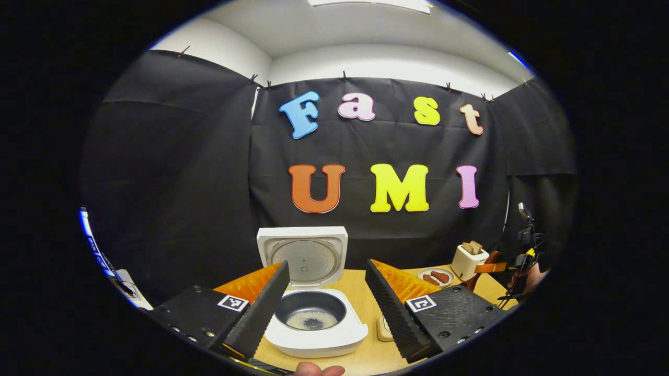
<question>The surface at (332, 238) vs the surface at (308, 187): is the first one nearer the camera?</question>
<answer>yes</answer>
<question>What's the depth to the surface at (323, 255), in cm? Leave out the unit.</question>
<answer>40.4</answer>
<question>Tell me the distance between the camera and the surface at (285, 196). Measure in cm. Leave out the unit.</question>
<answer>90.4</answer>
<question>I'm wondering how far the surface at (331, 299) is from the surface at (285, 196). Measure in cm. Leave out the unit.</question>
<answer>66.4</answer>
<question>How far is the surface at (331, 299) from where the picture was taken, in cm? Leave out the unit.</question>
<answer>38.1</answer>
